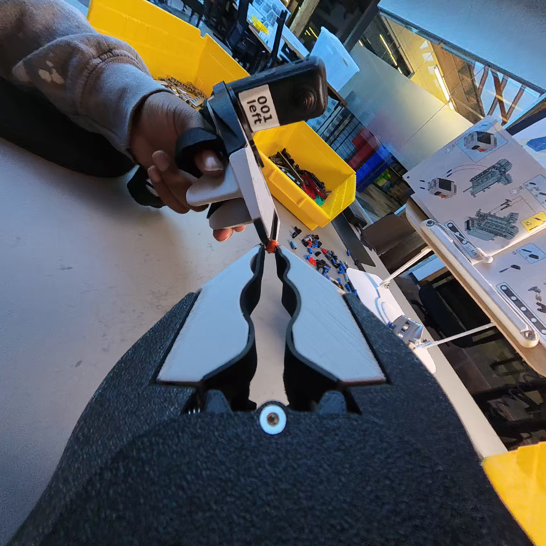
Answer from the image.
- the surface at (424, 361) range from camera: 43.9 cm
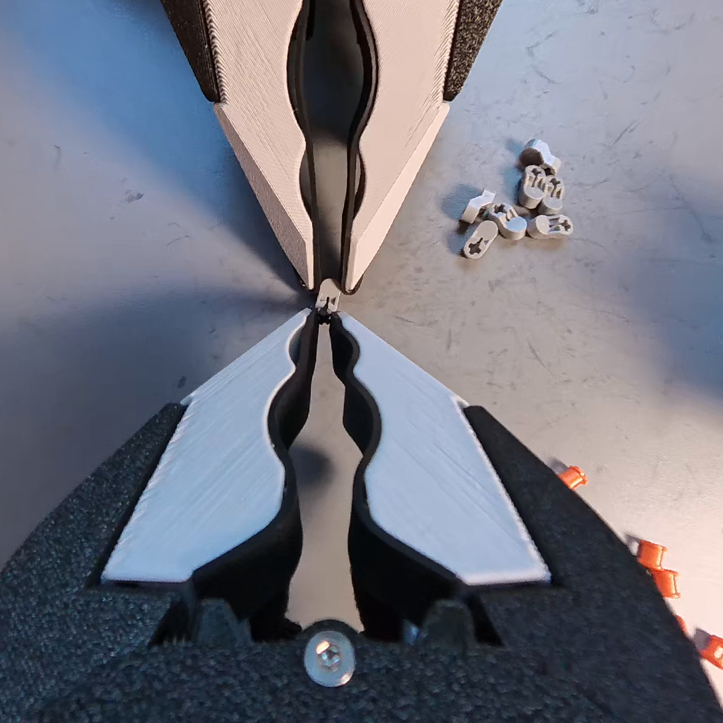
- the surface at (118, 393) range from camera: 15.3 cm
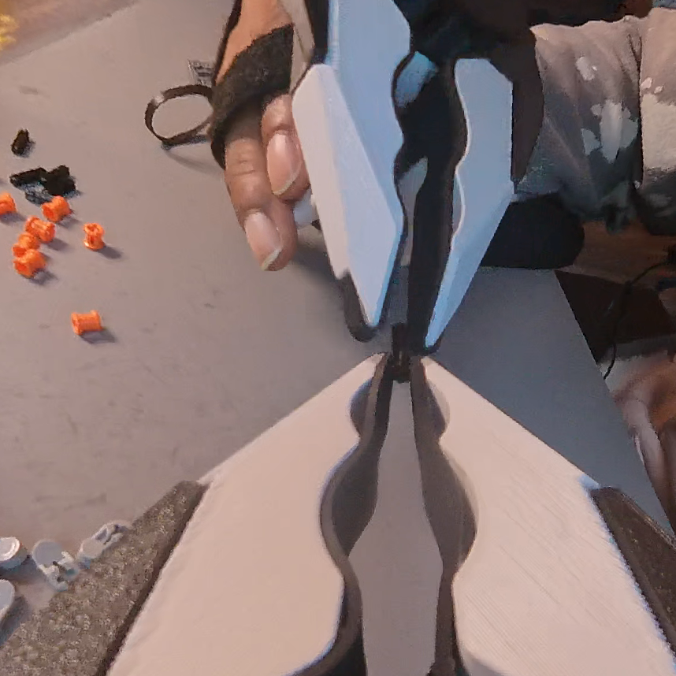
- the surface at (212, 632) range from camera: 7.1 cm
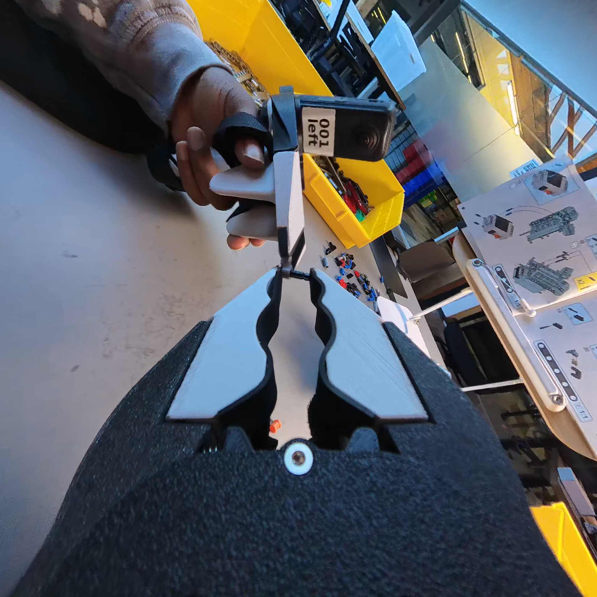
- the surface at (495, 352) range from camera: 192.6 cm
